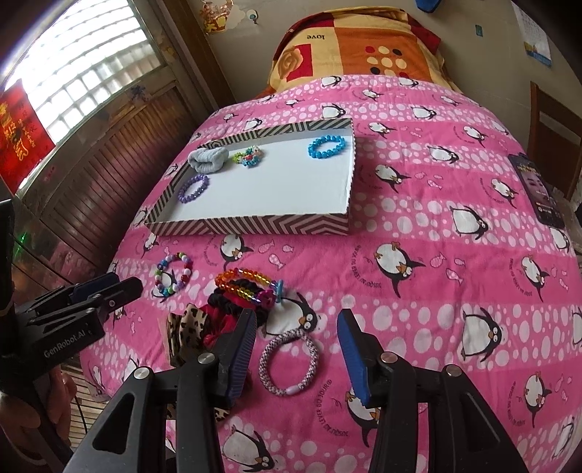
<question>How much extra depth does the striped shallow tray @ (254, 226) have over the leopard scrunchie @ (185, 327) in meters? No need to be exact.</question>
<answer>0.06 m</answer>
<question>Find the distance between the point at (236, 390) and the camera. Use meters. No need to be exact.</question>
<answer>0.07 m</answer>
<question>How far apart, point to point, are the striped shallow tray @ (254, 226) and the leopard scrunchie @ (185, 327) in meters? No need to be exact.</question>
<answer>0.14 m</answer>
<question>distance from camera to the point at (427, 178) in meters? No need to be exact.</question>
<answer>0.26 m</answer>
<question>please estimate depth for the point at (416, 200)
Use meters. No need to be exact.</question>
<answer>0.24 m</answer>
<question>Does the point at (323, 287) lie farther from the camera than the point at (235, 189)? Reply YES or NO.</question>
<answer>NO</answer>
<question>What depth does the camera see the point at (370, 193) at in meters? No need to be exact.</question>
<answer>0.27 m</answer>
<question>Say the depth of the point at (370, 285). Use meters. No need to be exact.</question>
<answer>0.21 m</answer>
